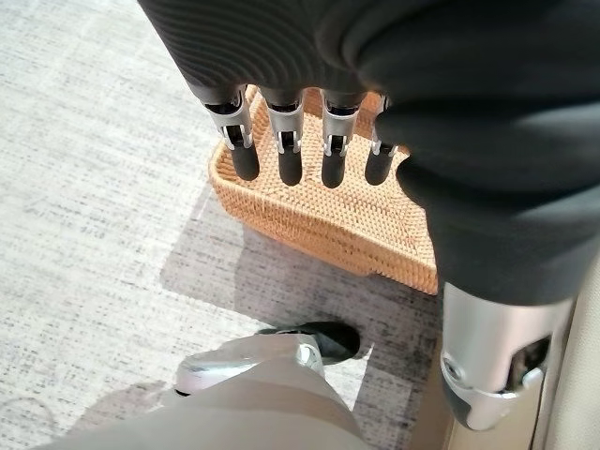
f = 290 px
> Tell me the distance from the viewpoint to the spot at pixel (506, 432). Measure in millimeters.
307 mm
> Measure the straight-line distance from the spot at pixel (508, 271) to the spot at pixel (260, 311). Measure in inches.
19.6 in
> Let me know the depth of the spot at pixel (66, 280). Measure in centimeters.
49.8 cm
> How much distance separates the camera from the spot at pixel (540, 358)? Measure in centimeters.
7.1 cm
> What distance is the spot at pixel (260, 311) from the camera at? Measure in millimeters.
530 mm
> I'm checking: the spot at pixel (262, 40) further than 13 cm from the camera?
No
